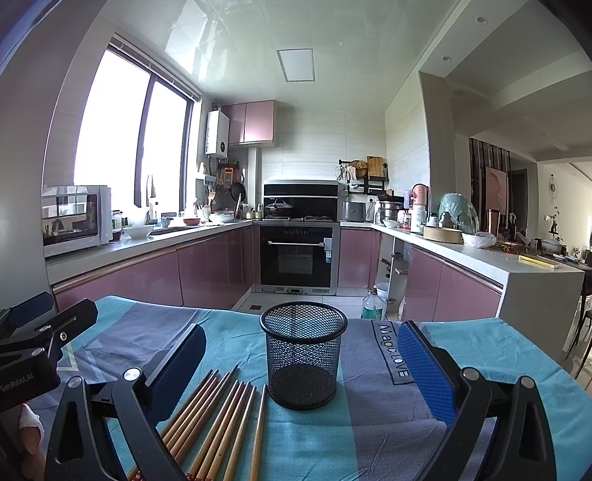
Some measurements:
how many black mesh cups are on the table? just one
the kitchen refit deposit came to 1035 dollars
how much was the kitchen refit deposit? 1035 dollars
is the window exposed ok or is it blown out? it's blown out, with the glass showing up almost pure white.
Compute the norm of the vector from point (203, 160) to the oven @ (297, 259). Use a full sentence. Taking depth into account, point (203, 160) and the oven @ (297, 259) are 5.0 ft apart.
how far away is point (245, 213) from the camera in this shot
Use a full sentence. Point (245, 213) appears at a camera distance of 9.0 ft.
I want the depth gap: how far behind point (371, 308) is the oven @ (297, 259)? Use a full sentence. In this image, the oven @ (297, 259) is behind point (371, 308) by roughly 2.5 ft.
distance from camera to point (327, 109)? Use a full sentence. Seen from the camera, point (327, 109) lies at a depth of 9.0 ft.
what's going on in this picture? robot gripper arms are over a blue cloth-covered table with a black mesh cup and a bunch of wooden sticks, with a kitchen with purple cabinets behind it.
